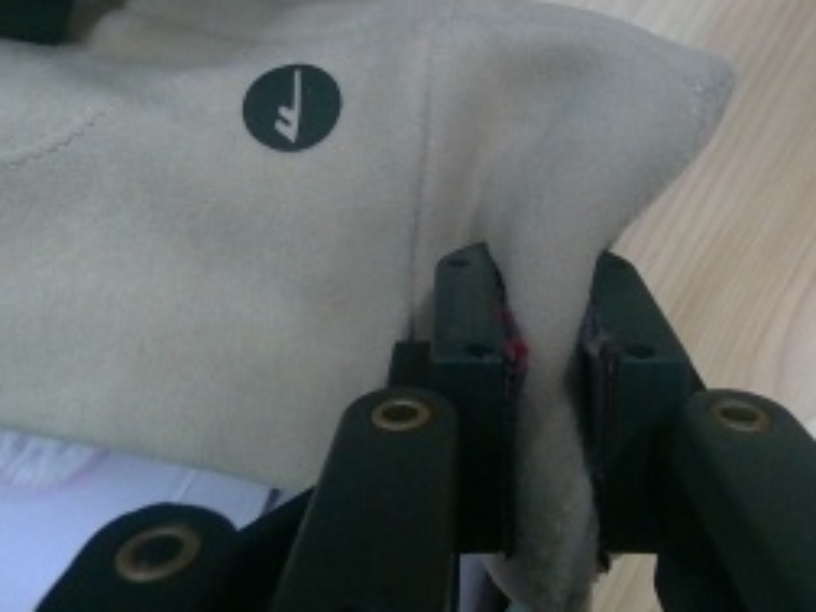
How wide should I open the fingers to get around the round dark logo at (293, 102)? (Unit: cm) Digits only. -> 1.5
